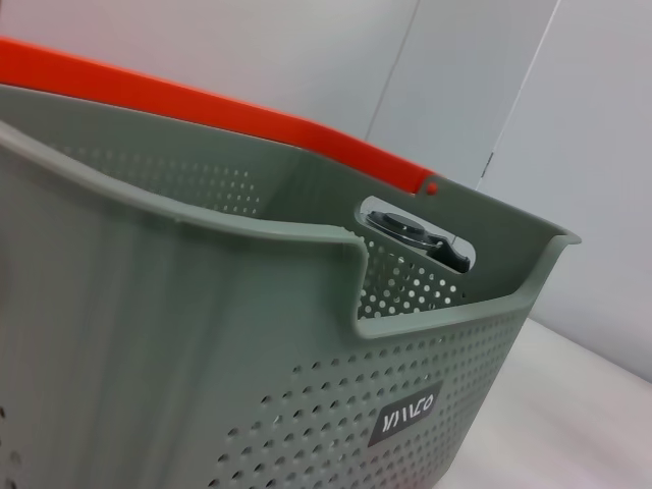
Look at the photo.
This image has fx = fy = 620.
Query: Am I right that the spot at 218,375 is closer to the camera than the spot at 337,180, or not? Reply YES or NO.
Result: YES
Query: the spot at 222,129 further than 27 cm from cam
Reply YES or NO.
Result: YES
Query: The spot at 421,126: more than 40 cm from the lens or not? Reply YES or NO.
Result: YES
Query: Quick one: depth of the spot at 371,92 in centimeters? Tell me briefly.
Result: I'd estimate 63.8 cm.
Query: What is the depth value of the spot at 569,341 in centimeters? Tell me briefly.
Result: About 89.3 cm from the camera.
